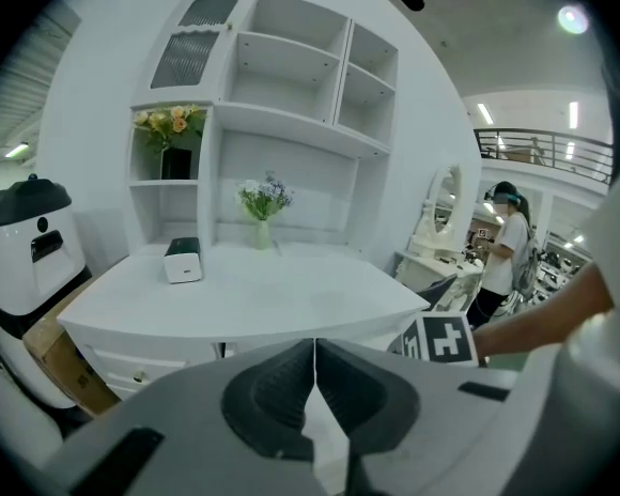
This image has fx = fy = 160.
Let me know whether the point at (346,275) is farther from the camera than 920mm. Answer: no
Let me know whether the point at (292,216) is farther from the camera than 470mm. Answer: yes
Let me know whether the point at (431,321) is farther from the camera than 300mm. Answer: no
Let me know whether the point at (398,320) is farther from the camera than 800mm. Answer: no
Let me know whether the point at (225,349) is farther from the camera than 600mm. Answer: no
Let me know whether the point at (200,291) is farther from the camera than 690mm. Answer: no
